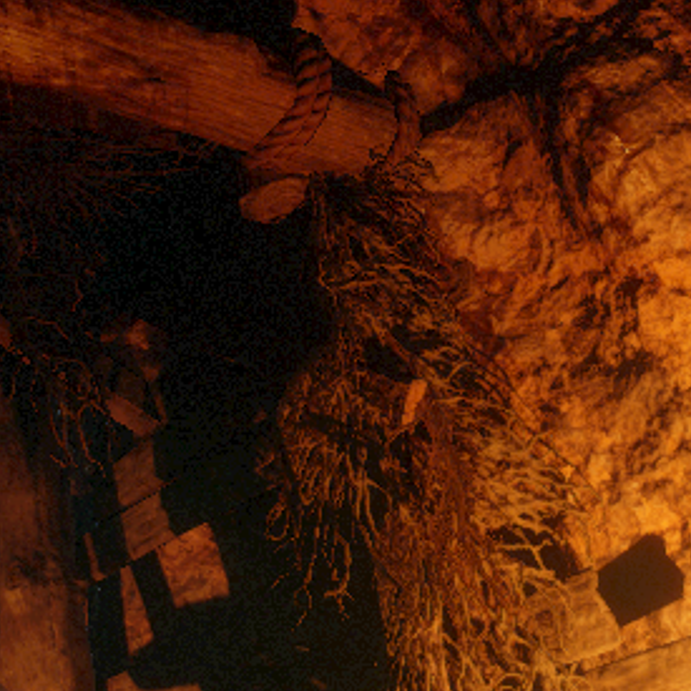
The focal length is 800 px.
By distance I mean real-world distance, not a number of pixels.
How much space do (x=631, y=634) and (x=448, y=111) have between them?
2.05m

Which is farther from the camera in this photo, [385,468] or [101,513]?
[101,513]

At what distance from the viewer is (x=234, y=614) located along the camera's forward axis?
4.27 meters

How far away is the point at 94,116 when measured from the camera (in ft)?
10.5

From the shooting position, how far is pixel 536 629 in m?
2.83

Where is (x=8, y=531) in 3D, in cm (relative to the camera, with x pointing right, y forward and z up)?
(-162, 469, -89)

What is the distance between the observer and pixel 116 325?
4.31 m

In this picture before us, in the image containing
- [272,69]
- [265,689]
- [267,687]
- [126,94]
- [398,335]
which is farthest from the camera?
[267,687]

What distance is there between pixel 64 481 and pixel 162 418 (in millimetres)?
731

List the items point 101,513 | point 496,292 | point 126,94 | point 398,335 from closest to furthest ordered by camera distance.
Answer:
point 126,94 < point 398,335 < point 496,292 < point 101,513

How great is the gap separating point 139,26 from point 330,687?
2.60 meters

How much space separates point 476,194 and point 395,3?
778 millimetres

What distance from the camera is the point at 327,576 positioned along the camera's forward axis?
153 inches

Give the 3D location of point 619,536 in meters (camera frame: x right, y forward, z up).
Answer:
(0.99, 2.84, -0.68)

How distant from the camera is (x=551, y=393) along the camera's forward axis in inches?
116

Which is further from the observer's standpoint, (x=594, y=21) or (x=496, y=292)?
(x=496, y=292)

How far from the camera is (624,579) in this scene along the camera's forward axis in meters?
2.84

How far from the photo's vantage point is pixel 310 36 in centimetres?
271

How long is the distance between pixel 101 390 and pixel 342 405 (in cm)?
141

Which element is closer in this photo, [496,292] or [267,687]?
[496,292]

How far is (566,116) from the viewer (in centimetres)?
253

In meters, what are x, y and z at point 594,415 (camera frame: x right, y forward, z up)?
(0.91, 2.85, -0.26)

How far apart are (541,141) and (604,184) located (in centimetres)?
36
